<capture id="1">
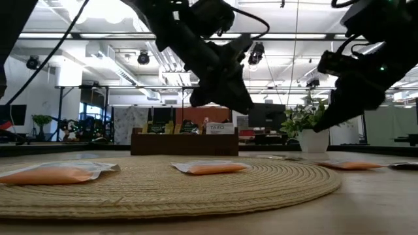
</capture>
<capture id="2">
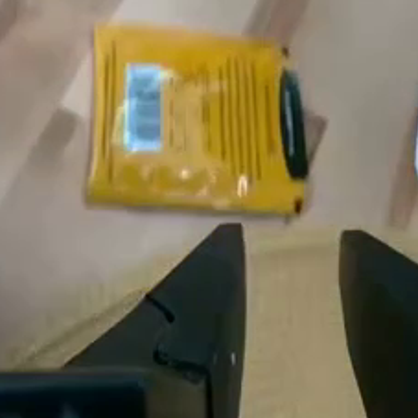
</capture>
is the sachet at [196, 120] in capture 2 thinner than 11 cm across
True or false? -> true
